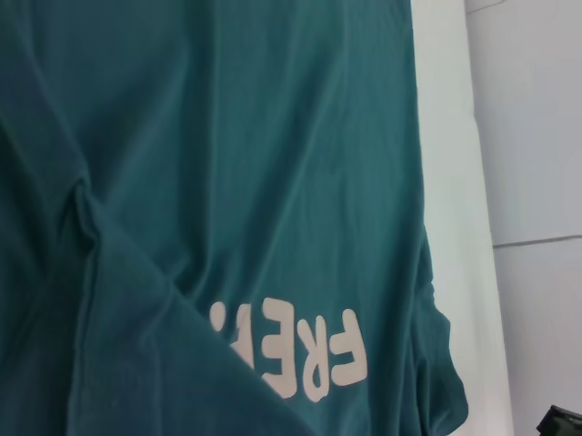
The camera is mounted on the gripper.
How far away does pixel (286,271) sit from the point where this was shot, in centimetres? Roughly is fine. I'd estimate 33 cm.
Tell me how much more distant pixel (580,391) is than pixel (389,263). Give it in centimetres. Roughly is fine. That's about 31 cm.
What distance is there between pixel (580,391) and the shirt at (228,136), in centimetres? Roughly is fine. Straight line: 70 cm.
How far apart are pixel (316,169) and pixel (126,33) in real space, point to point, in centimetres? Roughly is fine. Around 17 cm.
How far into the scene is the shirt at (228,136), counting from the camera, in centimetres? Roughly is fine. I'd say 30 cm.
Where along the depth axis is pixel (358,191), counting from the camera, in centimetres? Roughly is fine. I'd say 44 cm.
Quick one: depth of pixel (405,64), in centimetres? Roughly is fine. Approximately 58 cm.
